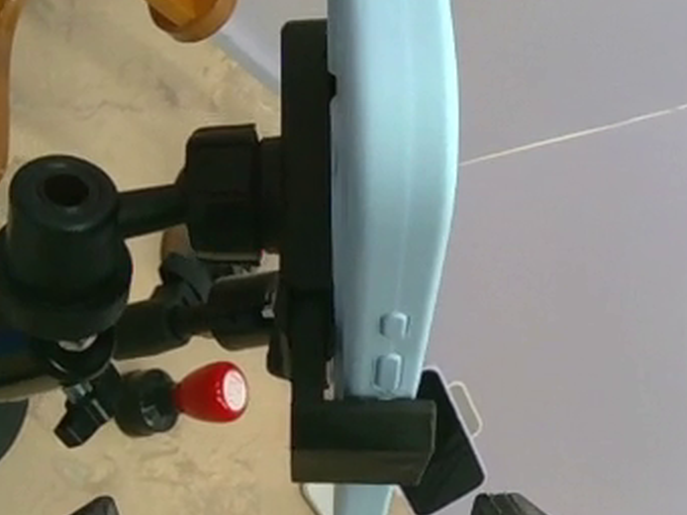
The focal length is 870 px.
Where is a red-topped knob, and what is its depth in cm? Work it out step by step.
Location: (211, 396)
Opposite edges: (174, 392), (247, 392)
Apparent size = 247 - 174 = 73 px
Physical size ≈ 4.2 cm
Distance = focal length · physical size / apparent size = 870 · 4.2 / 73 = 50.1 cm
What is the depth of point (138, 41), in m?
0.59
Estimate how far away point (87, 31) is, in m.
0.54
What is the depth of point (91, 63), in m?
0.54
